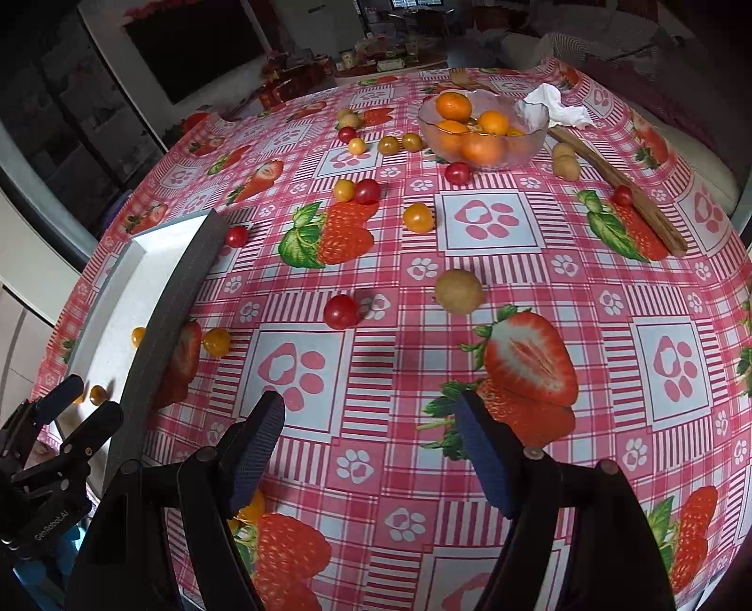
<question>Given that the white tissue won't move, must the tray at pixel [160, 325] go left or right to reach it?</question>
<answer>Right</answer>
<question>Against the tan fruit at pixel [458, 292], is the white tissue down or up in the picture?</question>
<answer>Up</answer>
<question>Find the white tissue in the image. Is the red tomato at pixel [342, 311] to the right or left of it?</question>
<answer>Left</answer>
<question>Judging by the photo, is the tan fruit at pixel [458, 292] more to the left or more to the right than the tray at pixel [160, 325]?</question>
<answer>Right</answer>
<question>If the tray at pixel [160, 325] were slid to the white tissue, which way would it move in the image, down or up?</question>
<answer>Up</answer>
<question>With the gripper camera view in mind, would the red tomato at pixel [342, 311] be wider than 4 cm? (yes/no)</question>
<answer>No</answer>
